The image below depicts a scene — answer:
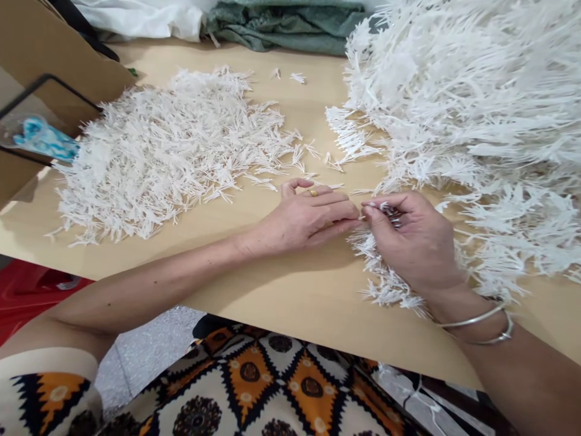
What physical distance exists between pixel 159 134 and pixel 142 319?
330 millimetres

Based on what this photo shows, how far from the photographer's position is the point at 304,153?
296 mm

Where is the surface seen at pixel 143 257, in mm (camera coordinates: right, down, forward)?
(-211, 76, 246)

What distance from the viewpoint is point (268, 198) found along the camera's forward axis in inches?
10.69

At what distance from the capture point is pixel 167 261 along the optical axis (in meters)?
0.201

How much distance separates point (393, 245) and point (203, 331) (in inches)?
16.62

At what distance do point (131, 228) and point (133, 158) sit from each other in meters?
0.140

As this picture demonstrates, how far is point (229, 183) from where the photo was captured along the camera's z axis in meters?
0.272

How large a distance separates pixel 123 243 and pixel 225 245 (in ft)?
0.573

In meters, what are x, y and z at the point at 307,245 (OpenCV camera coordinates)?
(0.017, 0.039, 0.205)

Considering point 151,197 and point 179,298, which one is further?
point 151,197

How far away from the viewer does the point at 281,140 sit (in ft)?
0.949

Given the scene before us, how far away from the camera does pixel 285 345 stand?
0.278 meters

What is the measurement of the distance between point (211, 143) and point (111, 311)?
297 millimetres

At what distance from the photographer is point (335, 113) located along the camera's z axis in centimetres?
30.3

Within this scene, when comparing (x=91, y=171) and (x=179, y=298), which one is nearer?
(x=179, y=298)

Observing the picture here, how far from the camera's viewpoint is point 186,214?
26.4 cm

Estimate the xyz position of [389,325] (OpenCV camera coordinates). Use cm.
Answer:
(11.9, 17.4, 25.0)

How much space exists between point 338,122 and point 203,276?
0.338 meters

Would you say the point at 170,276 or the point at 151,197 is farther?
the point at 151,197

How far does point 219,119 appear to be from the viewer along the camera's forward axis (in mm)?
284
